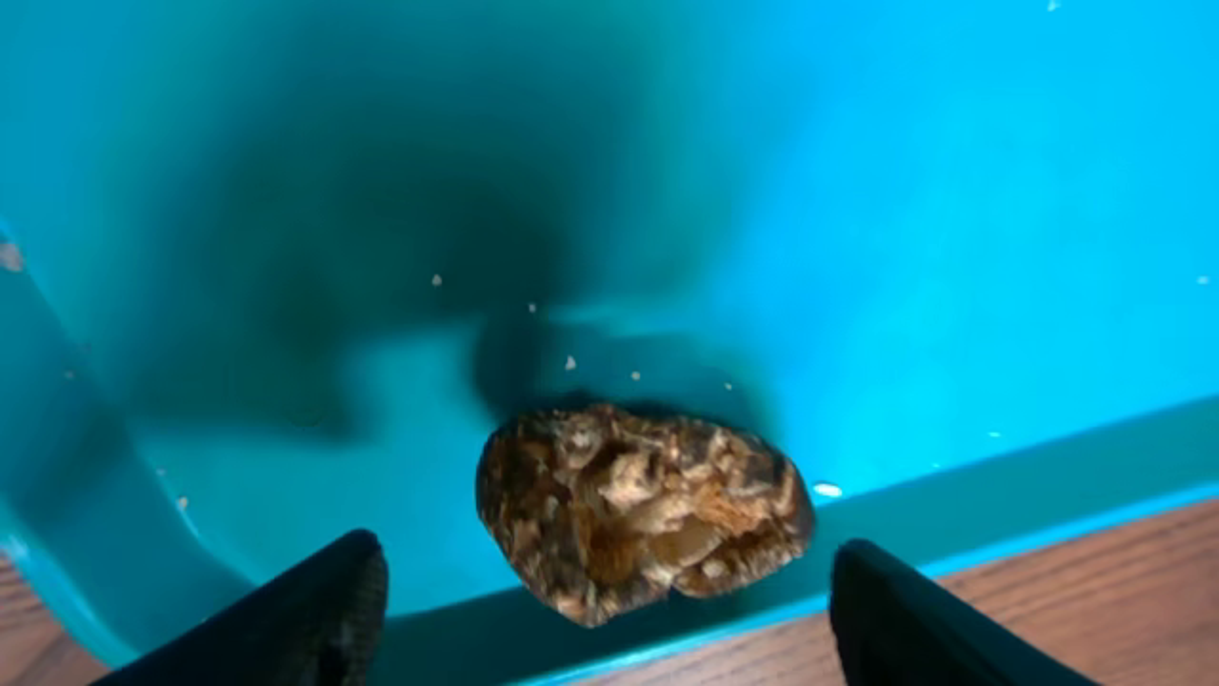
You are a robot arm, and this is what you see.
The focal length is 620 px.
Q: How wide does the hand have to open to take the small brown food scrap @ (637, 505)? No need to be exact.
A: Probably around 3 centimeters.
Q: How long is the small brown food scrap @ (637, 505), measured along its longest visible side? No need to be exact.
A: 5 centimeters, roughly.
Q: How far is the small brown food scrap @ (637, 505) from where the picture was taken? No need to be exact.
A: Estimated at 10 centimeters.
